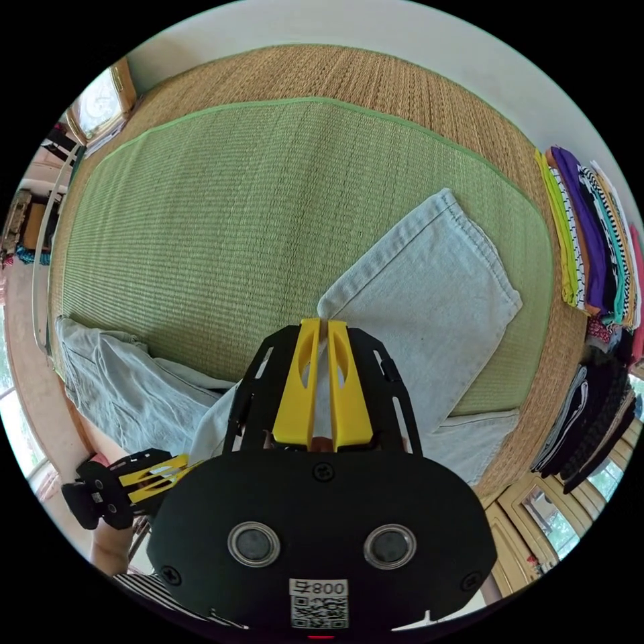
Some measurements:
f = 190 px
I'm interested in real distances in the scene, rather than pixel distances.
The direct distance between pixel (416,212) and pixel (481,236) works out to 77 millimetres.
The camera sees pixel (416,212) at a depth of 139 millimetres.
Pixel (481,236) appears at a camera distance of 137 millimetres.
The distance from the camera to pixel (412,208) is 140 millimetres.
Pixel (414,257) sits 147 millimetres from the camera.
